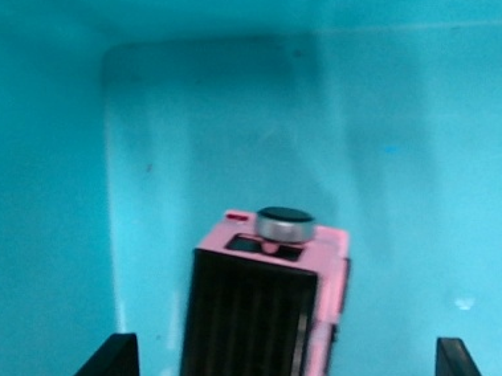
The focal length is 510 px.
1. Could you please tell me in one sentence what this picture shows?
A pink and black object with a round silver and dark piece on top sits inside a turquoise container, with two dark gripper tips at the bottom edge of the view.
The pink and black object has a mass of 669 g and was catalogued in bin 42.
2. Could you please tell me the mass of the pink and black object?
The pink and black object has a mass of 669 g.
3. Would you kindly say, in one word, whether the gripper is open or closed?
Open
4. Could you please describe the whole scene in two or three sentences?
The view looks into a turquoise container with smooth, slightly marked surfaces. Near the bottom centre is a boxy pink object with a large black panel and a round silver and dark knob-like part on top. Two dark gripper tips are visible at the lower left and lower right.
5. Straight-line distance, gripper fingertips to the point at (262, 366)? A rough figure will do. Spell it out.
Twenty-two millimetres
